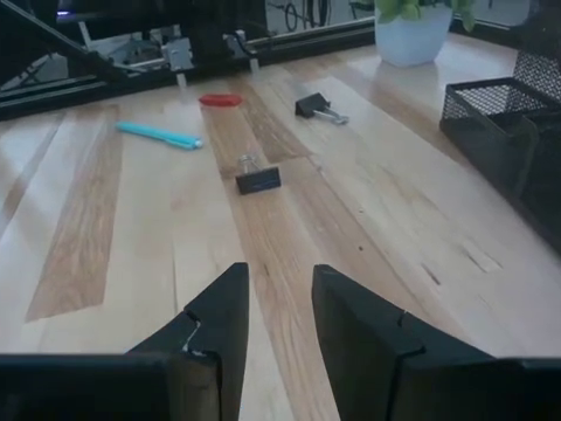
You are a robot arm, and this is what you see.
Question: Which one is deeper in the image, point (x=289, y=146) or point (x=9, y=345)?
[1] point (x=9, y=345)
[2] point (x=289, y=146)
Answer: 2

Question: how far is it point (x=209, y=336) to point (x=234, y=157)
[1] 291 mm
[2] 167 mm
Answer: 1

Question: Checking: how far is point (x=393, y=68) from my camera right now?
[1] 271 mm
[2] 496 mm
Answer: 2

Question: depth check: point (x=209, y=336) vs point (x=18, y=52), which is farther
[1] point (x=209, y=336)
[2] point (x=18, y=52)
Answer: 2

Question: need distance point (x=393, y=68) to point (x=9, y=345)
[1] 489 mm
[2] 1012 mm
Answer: 1

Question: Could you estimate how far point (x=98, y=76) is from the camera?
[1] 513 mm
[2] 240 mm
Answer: 1

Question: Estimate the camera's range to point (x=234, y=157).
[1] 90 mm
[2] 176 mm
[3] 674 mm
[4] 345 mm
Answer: 4

